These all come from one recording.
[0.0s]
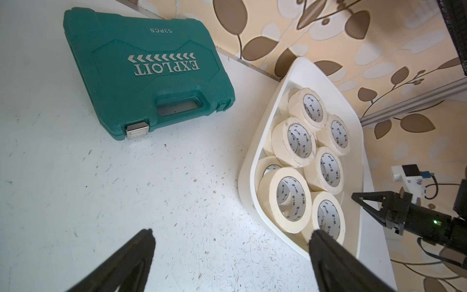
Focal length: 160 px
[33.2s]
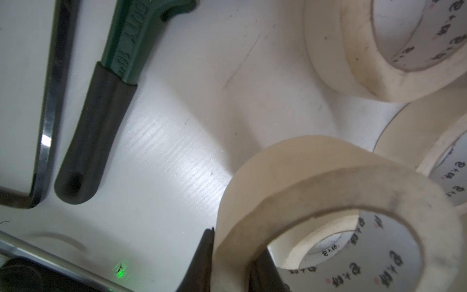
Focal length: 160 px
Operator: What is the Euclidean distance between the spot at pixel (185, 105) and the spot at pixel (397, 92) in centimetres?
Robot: roughly 14.4 cm
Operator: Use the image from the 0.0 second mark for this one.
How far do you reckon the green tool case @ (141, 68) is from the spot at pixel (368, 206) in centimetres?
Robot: roughly 55.0 cm
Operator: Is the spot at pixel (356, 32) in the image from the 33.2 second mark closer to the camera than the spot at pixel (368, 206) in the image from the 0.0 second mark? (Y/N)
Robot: Y
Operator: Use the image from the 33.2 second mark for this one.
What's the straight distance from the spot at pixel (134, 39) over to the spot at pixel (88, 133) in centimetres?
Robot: roughly 6.6 cm
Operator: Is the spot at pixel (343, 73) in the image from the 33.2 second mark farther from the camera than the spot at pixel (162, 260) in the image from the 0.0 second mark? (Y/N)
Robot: N
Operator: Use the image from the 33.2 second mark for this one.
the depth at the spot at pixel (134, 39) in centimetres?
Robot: roughly 9.5 cm
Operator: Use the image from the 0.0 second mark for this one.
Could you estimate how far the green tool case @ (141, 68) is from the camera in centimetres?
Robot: roughly 26.7 cm
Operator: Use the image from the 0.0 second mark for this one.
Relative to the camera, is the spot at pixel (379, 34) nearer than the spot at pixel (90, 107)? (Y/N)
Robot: N
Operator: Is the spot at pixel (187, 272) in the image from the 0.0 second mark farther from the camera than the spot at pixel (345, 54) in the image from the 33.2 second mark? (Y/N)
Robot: Y
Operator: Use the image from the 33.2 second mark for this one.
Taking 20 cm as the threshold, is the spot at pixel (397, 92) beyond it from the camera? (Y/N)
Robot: N
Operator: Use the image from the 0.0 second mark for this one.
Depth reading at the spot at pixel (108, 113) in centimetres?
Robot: roughly 22.7 cm
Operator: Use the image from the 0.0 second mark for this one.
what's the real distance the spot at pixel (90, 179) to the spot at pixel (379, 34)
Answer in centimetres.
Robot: roughly 69.7 cm
